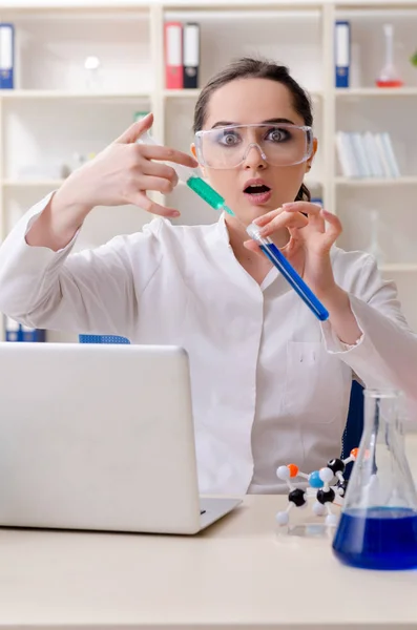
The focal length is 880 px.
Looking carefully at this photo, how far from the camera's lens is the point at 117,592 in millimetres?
803

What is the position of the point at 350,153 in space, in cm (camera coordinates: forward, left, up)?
(414, -67, 76)

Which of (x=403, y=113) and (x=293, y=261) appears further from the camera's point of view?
(x=403, y=113)

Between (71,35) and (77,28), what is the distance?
0.04m

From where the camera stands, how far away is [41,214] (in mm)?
1347

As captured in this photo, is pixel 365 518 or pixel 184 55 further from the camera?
pixel 184 55

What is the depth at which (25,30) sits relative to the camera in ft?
14.3

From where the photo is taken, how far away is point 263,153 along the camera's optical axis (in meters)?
1.58

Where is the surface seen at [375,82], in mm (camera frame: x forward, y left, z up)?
(4281, -811, 1129)

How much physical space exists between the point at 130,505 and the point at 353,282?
85 cm

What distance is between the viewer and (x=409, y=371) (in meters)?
1.42

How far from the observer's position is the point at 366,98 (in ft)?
14.1

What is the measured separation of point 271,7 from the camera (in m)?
4.11

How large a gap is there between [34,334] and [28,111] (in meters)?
1.13

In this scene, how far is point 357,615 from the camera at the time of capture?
732mm

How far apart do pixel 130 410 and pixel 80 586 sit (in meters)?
0.22

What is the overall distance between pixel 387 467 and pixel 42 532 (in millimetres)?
414

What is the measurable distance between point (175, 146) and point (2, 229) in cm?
94

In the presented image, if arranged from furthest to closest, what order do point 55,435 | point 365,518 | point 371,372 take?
point 371,372 > point 55,435 > point 365,518

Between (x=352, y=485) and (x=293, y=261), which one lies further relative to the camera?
(x=293, y=261)

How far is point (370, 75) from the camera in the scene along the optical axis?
14.3ft

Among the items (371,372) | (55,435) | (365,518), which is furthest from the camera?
(371,372)

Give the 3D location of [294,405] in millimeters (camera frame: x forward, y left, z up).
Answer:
(1593, -156, -164)
